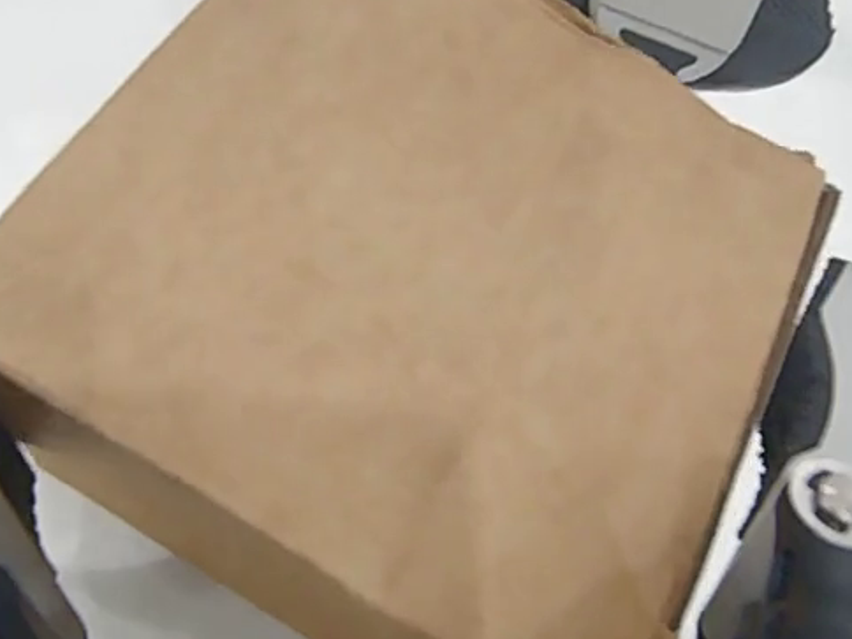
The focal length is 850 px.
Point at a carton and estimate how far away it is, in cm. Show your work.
Pixel: (407, 277)
Edge pixels: (103, 107), (721, 502)
Size in pixels = √((721 - 103)² + (502 - 107)²) = 733 px
Actual size ≈ 8.1 cm
Depth = focal length × actual size / size in pixels = 850 × 8.1 / 733 = 9.4 cm
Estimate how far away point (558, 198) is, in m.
0.10
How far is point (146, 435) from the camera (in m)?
0.08
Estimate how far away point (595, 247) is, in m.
0.10
